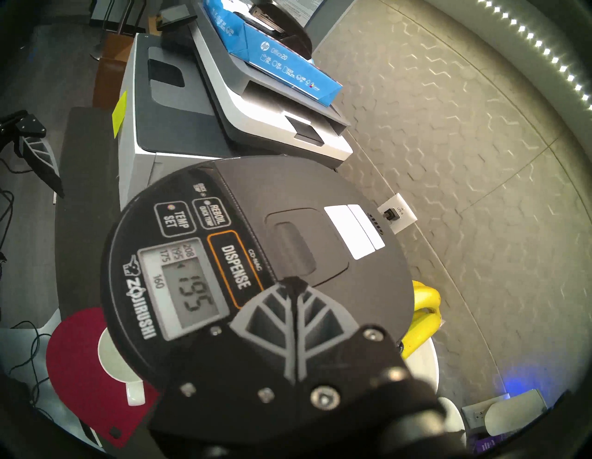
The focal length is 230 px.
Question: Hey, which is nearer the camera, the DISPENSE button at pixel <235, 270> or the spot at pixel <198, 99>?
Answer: The DISPENSE button at pixel <235, 270>.

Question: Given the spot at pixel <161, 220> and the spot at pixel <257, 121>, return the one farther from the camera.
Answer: The spot at pixel <257, 121>.

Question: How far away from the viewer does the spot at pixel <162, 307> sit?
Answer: 0.093 m.

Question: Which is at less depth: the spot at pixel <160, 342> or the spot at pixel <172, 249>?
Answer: The spot at pixel <160, 342>.

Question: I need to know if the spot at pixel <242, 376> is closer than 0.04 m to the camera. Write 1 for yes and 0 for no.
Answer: 0

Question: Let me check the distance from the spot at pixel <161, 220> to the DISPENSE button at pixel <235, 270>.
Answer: 0.047 m.

